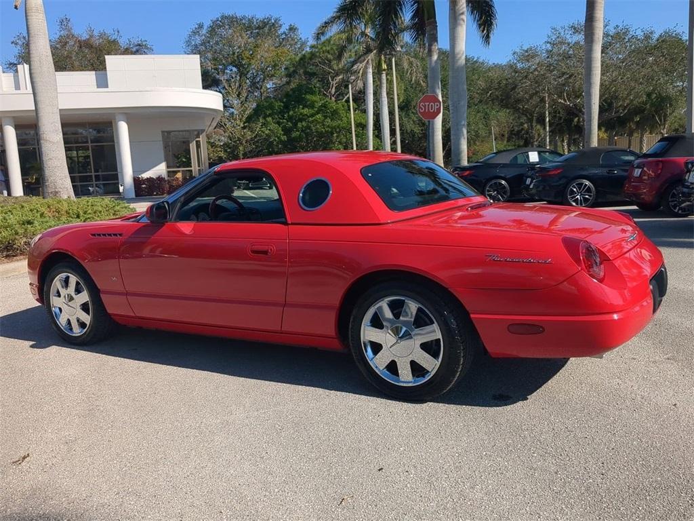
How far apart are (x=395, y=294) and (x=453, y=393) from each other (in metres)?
0.81

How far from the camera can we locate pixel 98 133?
2786cm

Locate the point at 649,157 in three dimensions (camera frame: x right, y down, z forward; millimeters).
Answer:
(5422, -1840, 10789)

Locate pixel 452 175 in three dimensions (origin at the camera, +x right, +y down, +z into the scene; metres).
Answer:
(0.89, -0.72, 5.07)

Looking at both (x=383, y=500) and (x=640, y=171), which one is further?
(x=640, y=171)

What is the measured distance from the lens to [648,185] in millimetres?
10594

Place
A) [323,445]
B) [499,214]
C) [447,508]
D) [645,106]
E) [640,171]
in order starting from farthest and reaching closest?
[645,106] > [640,171] > [499,214] > [323,445] > [447,508]

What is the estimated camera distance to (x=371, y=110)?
3127 cm

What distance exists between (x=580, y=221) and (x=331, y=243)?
1623 millimetres

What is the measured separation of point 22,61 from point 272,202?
165 ft

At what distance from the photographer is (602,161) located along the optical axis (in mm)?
12469

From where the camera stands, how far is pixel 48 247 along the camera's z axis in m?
5.29

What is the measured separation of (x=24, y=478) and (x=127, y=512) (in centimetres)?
77

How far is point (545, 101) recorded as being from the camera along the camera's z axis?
112ft

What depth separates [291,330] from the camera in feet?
13.5

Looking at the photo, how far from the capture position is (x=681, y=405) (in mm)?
3598

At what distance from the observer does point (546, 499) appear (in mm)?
2758

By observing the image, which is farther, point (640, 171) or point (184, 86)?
point (184, 86)

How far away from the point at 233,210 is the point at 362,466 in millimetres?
2538

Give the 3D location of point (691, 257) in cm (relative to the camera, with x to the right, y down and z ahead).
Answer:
(437, -4, 763)

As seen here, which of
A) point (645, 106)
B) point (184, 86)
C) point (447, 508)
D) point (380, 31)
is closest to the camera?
point (447, 508)

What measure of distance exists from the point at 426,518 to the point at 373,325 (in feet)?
4.50

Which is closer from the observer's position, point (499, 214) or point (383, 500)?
point (383, 500)
